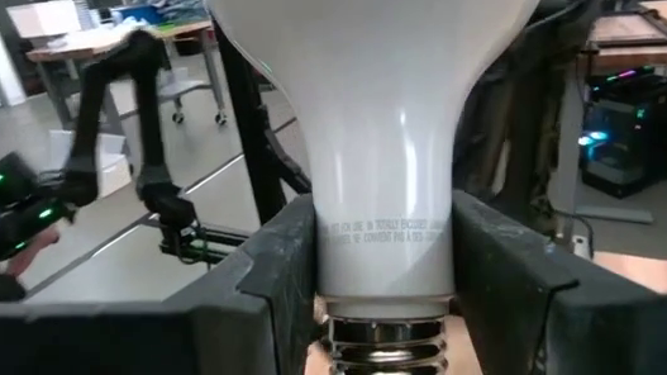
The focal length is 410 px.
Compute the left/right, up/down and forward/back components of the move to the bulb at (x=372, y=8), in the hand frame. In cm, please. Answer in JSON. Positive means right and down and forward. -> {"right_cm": -0.4, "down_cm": -5.3, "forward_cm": -0.9}
